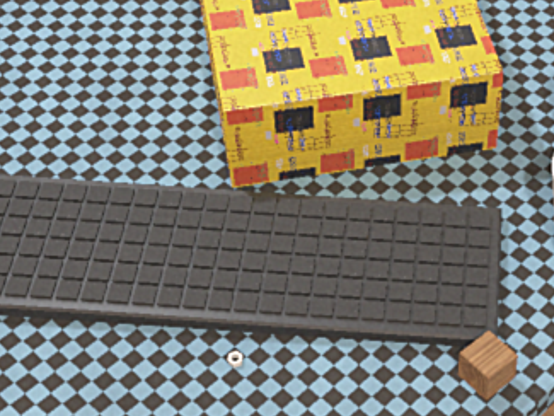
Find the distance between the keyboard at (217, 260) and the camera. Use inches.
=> ~41.4 inches
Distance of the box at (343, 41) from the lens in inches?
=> ~43.0 inches
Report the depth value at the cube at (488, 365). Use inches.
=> ~37.5 inches
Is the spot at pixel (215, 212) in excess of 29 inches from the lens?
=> yes
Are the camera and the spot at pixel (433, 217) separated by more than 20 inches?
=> yes
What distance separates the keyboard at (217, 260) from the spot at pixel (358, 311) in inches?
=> ~4.7 inches
